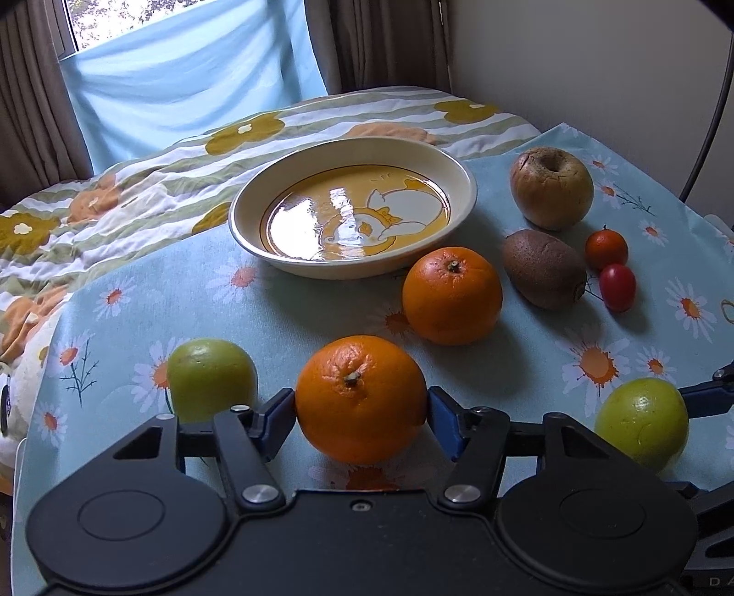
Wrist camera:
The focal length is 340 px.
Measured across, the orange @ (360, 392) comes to five centimetres.
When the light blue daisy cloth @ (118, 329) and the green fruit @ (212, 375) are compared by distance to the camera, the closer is the green fruit.
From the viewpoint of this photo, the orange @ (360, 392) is thirteen centimetres away.
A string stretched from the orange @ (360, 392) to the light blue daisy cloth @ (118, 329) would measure twenty-three centimetres.
